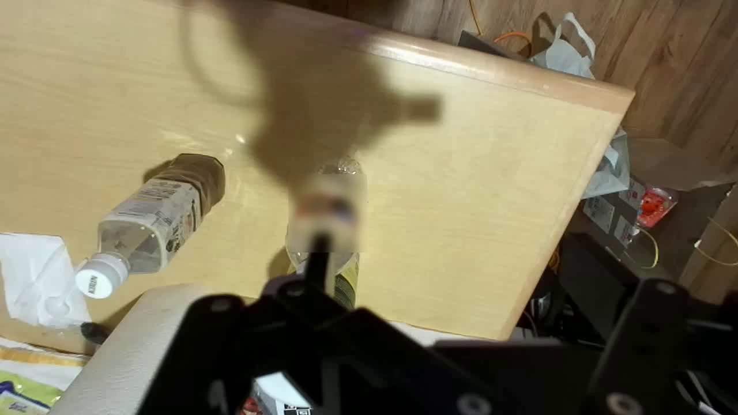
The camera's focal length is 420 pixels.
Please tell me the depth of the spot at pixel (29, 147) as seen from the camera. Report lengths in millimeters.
521mm
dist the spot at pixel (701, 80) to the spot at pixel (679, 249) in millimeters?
530mm
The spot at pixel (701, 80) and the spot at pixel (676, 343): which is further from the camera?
The spot at pixel (701, 80)
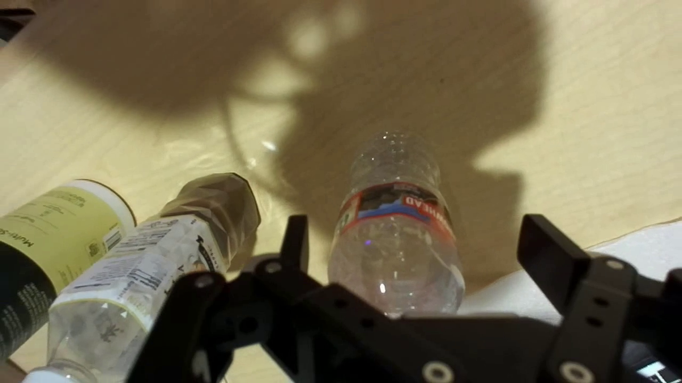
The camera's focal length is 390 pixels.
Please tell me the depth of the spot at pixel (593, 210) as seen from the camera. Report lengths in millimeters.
316mm
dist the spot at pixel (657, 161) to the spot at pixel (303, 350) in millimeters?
320mm
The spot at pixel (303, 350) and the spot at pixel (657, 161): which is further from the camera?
The spot at pixel (657, 161)
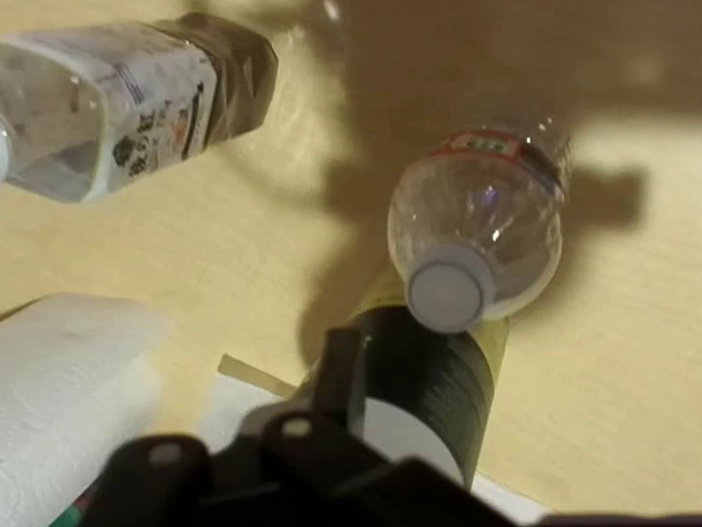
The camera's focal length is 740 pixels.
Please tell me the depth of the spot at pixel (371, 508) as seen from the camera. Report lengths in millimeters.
89mm
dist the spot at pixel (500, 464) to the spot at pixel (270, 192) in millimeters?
233mm
